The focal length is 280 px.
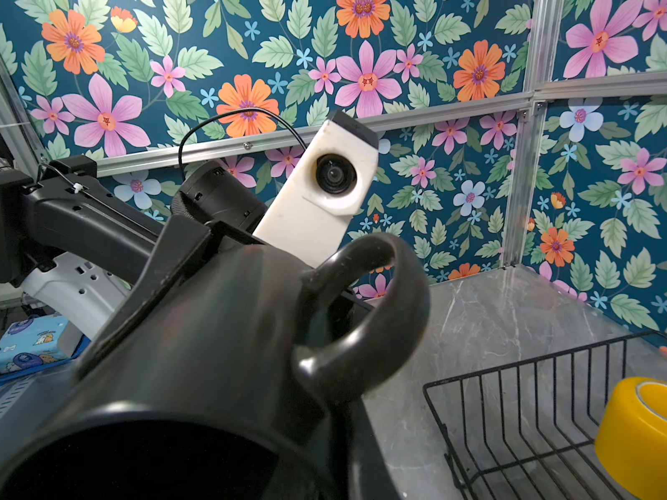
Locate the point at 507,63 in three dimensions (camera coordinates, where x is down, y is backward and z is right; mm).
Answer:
(-387, -613, 382)

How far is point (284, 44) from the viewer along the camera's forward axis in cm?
52.8

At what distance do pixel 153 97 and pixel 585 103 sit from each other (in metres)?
0.838

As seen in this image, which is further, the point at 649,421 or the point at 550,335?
the point at 550,335

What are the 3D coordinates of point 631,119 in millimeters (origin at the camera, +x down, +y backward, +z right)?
(-213, -484, 514)

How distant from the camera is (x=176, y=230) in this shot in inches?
4.96

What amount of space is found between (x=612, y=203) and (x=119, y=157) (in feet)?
3.139

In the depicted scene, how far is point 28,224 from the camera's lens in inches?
9.95

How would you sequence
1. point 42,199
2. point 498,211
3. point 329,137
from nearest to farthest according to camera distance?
point 329,137 → point 42,199 → point 498,211

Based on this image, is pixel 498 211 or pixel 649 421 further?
pixel 498 211

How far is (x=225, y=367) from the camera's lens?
6.2cm

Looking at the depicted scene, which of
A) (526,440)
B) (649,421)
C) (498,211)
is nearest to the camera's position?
(649,421)

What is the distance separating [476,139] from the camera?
2.204 ft

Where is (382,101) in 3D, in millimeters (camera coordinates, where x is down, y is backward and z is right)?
(-304, -602, 106)

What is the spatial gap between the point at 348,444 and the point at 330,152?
0.111 metres

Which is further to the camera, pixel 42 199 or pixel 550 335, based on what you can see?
pixel 550 335

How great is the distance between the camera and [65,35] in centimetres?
46.0

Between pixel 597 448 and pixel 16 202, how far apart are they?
26.36 inches

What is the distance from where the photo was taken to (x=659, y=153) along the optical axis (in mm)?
458

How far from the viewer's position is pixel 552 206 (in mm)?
668

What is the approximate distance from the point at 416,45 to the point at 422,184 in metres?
0.278

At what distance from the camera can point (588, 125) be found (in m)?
0.553

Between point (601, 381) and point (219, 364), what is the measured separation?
2.059 ft
